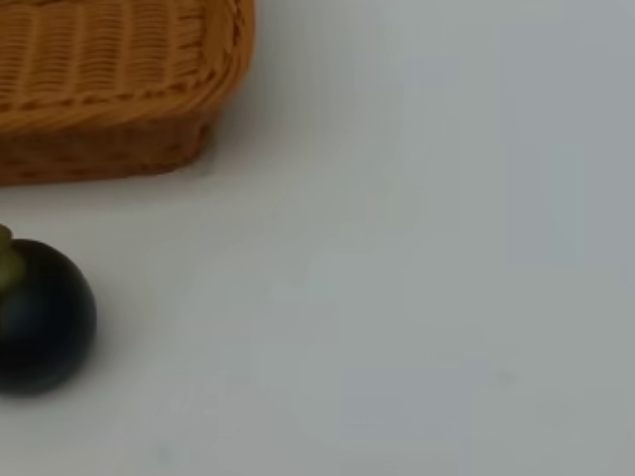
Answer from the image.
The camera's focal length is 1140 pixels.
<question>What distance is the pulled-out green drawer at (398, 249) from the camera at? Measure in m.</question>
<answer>This photo doesn't show any pulled-out green drawer.</answer>
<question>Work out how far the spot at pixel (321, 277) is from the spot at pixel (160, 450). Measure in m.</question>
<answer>Just about 0.108 meters.</answer>
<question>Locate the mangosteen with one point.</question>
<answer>(14, 315)</answer>
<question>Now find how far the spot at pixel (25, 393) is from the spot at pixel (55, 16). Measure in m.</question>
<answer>About 0.273 meters apart.</answer>
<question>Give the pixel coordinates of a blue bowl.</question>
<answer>The camera can't see the blue bowl from here.</answer>
